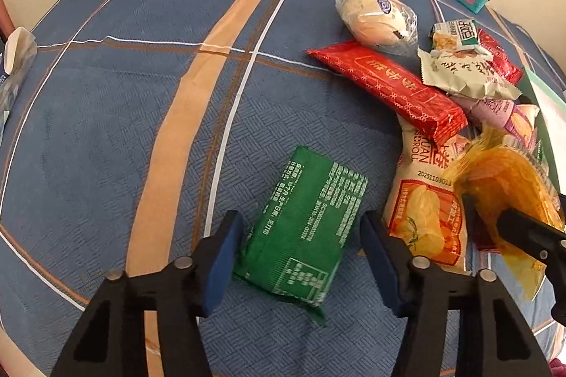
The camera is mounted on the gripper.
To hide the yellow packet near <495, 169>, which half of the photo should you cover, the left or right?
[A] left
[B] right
B
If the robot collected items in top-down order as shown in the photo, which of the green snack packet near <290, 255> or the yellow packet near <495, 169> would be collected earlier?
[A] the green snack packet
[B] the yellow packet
B
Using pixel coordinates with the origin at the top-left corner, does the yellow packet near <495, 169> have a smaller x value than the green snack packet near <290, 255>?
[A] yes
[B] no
B
